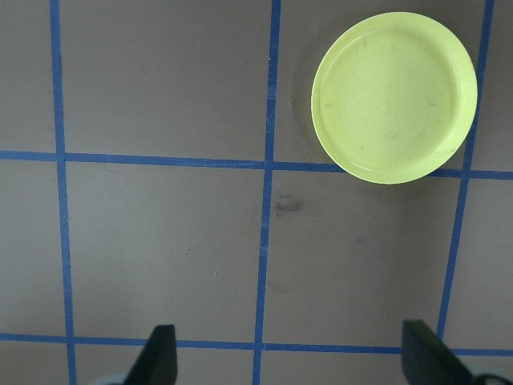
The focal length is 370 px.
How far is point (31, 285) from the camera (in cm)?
46.9
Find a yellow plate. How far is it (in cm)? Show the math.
Position in the image: (395, 96)
Edges: (310, 98), (477, 98)
Size in pixels = 477 − 310 = 167 px
Real size ≈ 18.8 cm
Distance = focal length × real size ÷ size in pixels = 370 × 18.8 ÷ 167 = 41.7 cm
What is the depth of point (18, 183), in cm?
44.3
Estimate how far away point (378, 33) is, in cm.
41.2
